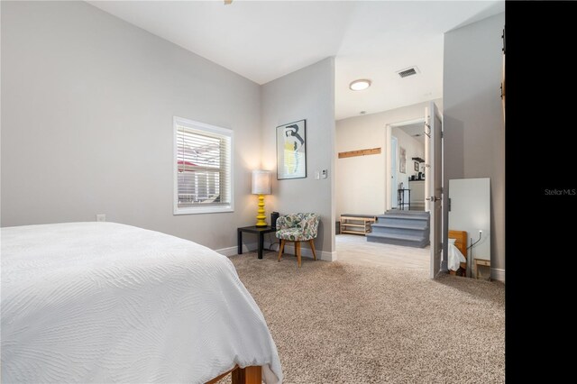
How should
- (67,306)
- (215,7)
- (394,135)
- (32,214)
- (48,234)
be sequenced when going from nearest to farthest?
(67,306), (48,234), (32,214), (215,7), (394,135)

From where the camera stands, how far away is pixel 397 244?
14.2ft

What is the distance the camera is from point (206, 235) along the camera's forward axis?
3.21 m

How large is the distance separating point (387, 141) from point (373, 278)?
3.60m

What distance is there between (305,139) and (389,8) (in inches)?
65.3

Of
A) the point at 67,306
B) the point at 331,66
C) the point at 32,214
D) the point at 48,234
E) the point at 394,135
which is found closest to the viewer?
the point at 67,306

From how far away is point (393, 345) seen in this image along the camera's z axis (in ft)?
4.57

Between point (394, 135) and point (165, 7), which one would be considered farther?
point (394, 135)

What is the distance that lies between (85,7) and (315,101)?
252 centimetres

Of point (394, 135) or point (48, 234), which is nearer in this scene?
point (48, 234)

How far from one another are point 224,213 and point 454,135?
115 inches

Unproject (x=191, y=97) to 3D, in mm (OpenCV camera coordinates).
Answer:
(-1199, -1166, 3111)

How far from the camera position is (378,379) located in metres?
1.14

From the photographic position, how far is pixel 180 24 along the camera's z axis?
8.64 feet

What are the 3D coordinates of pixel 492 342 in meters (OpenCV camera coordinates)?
(1.16, 0.85, 1.42)

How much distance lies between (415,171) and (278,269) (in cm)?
702

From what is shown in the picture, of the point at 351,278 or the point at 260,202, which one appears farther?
the point at 260,202

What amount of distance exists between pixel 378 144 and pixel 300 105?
2569 mm

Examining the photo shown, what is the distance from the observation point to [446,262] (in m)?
2.67

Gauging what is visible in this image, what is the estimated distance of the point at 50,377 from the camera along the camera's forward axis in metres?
0.53

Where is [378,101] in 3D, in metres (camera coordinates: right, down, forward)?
(1.70, -1.72, 4.78)

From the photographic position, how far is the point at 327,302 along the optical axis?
1959 millimetres

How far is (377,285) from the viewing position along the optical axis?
2.32 m
